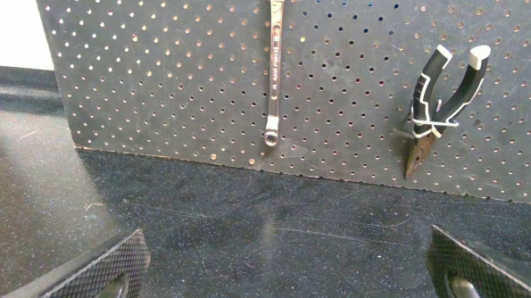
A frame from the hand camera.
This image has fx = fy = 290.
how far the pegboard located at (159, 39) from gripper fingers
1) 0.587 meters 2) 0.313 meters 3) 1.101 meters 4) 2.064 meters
2) 0.313 meters
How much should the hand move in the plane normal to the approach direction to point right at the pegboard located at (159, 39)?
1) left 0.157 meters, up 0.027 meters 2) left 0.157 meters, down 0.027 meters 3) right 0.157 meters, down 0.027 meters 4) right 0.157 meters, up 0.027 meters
1) left 0.157 meters, up 0.027 meters
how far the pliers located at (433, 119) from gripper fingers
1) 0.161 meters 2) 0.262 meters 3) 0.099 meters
2) 0.262 meters
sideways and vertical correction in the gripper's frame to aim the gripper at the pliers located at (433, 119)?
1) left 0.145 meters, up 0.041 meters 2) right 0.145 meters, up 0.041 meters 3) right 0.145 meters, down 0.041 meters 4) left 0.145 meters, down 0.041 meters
3) right 0.145 meters, down 0.041 meters
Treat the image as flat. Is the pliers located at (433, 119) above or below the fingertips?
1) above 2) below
1) above
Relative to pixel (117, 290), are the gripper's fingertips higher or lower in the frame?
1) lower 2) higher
2) higher
